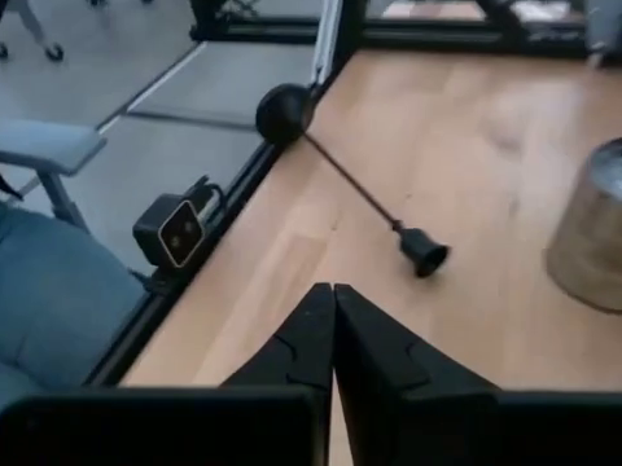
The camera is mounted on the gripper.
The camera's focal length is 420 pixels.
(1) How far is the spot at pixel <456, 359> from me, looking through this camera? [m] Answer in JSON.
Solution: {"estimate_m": 0.275}
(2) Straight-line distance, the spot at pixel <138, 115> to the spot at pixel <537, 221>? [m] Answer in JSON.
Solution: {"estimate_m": 2.167}
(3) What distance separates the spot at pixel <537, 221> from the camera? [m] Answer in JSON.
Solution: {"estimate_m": 0.348}
